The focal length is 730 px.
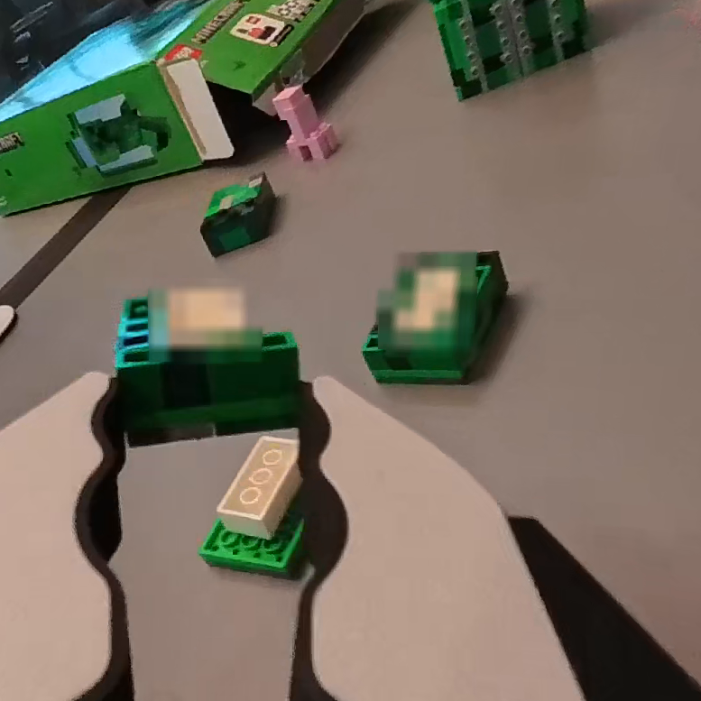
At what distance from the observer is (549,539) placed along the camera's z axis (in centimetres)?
9.5

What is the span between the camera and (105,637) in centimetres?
6.9

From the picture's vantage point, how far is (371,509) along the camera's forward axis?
96mm

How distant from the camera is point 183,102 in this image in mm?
481

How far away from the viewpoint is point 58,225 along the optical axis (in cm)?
55.4

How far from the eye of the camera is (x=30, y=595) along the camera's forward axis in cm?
7.3

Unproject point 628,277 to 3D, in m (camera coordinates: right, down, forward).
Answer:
(0.084, -0.020, 0.263)

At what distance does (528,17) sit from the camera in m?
0.407

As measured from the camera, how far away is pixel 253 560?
0.204 meters

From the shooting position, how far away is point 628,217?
29.0 centimetres
